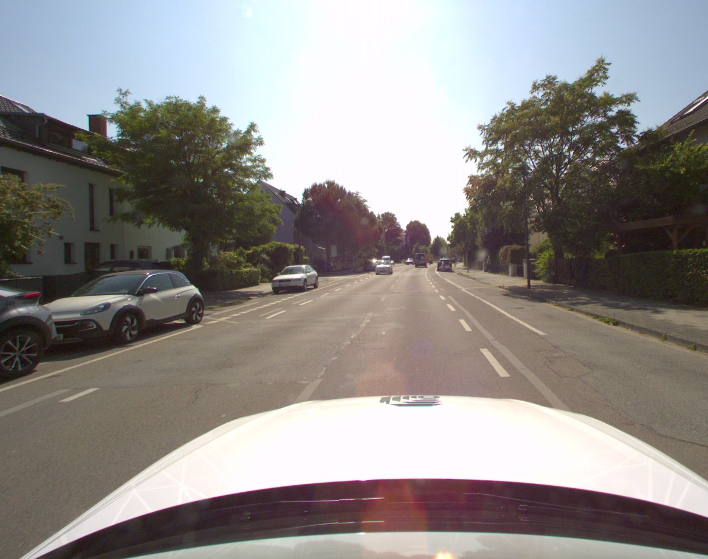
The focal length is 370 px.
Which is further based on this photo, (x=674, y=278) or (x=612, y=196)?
(x=612, y=196)

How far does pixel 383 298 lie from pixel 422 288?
5.31m

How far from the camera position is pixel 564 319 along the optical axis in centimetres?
837

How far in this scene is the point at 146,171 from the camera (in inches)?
719

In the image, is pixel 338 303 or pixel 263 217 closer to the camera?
pixel 338 303

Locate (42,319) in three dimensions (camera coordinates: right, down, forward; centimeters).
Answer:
(-482, 59, 659)

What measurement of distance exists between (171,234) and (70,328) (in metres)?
21.0

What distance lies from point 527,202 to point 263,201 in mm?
14710

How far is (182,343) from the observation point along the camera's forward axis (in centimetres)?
734

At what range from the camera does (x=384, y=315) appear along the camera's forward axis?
9.85m

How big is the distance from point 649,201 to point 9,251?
21.2 metres

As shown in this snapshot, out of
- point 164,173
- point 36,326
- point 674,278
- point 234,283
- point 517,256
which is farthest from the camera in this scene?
point 517,256

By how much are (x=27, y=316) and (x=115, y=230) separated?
17.9 m

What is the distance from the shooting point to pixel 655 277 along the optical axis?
32.7 feet

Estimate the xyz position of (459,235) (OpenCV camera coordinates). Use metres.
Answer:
(15.39, -6.31, 51.23)

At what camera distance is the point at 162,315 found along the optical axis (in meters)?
9.48

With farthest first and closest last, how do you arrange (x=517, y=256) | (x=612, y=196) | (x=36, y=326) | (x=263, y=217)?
(x=517, y=256) > (x=263, y=217) > (x=612, y=196) > (x=36, y=326)

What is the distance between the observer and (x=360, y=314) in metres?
10.0

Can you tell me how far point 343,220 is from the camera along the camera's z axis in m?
48.8

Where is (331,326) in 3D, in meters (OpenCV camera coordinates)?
(-0.44, 1.02, 8.46)

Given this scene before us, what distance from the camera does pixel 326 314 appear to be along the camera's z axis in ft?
34.2

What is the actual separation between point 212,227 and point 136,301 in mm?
12954

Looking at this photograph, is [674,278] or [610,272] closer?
[674,278]
